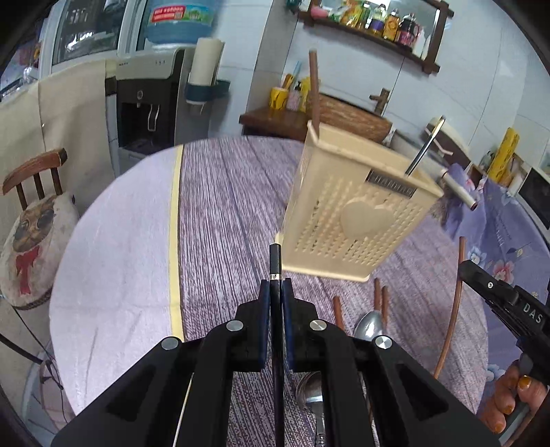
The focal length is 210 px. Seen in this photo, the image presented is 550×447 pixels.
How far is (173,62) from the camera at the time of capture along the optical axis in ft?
1.351

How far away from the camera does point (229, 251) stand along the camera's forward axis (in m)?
0.245

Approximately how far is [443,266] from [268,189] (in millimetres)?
385

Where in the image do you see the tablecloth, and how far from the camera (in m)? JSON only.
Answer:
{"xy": [223, 213], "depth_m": 0.286}

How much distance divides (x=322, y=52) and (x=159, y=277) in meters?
1.183

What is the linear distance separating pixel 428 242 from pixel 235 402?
0.453m

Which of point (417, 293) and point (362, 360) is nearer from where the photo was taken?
point (362, 360)

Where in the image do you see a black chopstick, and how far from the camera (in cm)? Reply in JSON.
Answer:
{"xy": [275, 261], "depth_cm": 13.5}

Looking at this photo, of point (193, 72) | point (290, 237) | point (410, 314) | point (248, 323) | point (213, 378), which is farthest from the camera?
point (193, 72)

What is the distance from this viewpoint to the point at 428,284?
0.281 metres

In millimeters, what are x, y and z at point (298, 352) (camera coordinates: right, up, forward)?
(8, -44, 66)

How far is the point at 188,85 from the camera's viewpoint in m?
0.515

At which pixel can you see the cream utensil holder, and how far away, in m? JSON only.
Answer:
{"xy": [357, 213], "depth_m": 0.177}

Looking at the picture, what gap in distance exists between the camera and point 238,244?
254 millimetres

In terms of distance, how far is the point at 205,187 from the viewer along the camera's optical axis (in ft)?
1.040

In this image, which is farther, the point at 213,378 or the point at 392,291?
the point at 392,291

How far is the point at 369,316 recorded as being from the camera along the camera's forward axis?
7.84 inches

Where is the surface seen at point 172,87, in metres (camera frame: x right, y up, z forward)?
(-0.317, 0.441, 0.482)

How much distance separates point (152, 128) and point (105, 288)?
663 mm

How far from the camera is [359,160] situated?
14.1 cm
